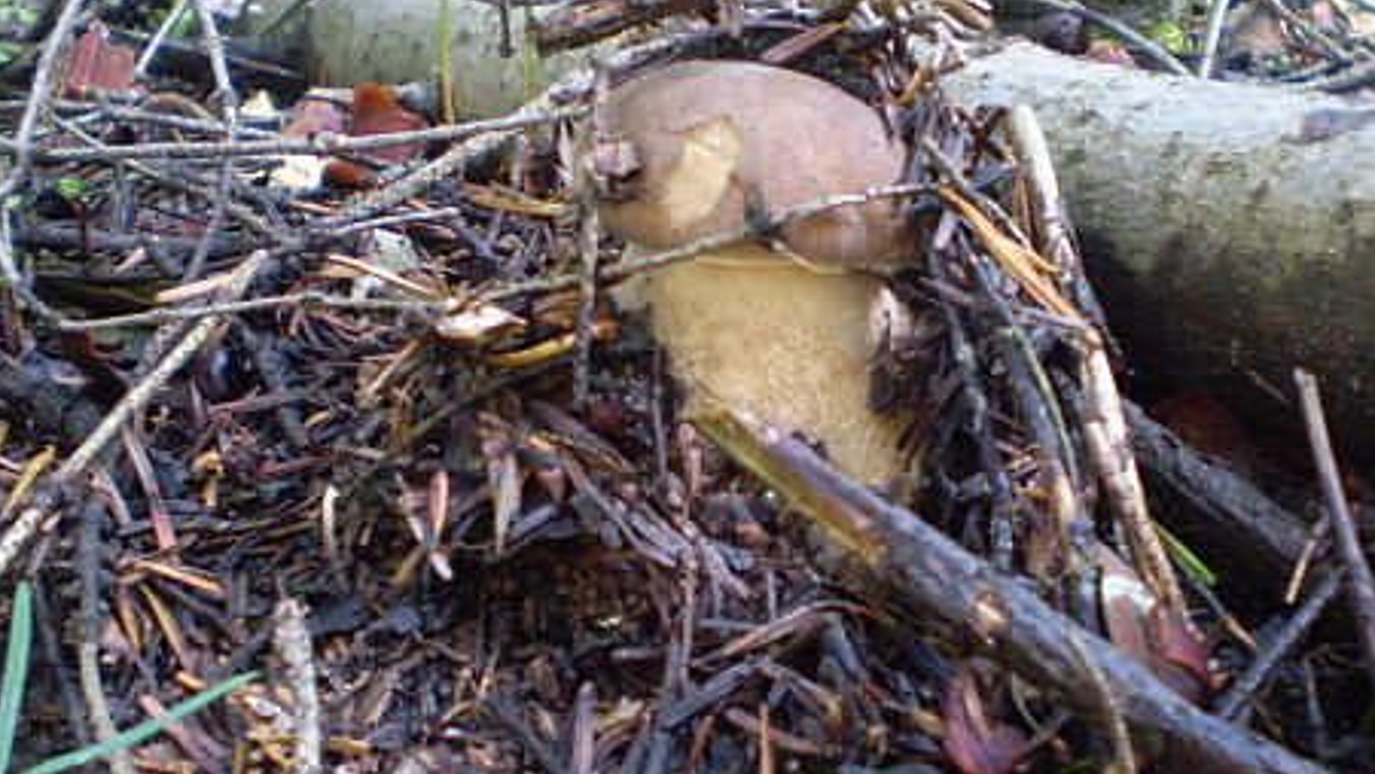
### Looking at this picture, how long is the mushroom near x=785, y=278?
About 0.100 m.

### How broad is the reddish leaf near x=361, y=123?
About 0.030 m.

### Determine whether the mushroom near x=785, y=278 is narrower than 0.04 m. Answer yes or no.
No.

### Identify the one closer to the camera: the mushroom near x=785, y=278 or the green plant leaf near x=123, y=738.
The green plant leaf.

### Find the real distance, not the image one, between the reddish leaf near x=361, y=123 and the green plant leaf near x=123, y=738.
About 0.282 m.

